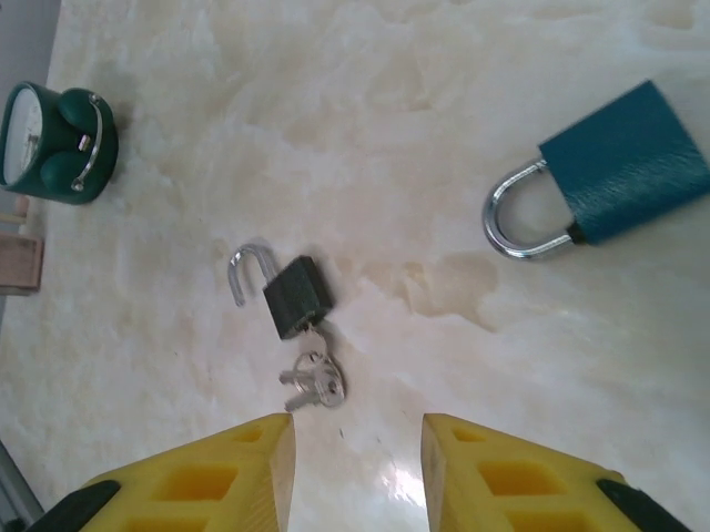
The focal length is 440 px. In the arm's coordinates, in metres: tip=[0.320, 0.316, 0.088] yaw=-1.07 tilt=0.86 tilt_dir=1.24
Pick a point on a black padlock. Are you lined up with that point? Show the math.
Black padlock: at (296, 297)
Spot straight below the gripper: (493, 394)
Offset right in the image ~ -0.084 m
Offset up in the image ~ 0.038 m
Image right, in the arm's axes = (cos(yaw), sin(yaw)) = (cos(-1.07), sin(-1.07)) = (0.480, -0.877)
Image up, in the arm's axes = (-sin(yaw), cos(yaw)) = (0.877, 0.480)
Move = offset right * image right + offset up * image up = -0.084 * (0.480, -0.877) + 0.038 * (0.877, 0.480) = (-0.007, 0.092) m
Goal = tip + move = (0.320, 0.316) + (-0.007, 0.092) = (0.313, 0.408) m
Distance to move = sqrt((-0.007)**2 + 0.092**2) = 0.092 m
Lined up (within 0.02 m)? 0.092 >= 0.02, so no
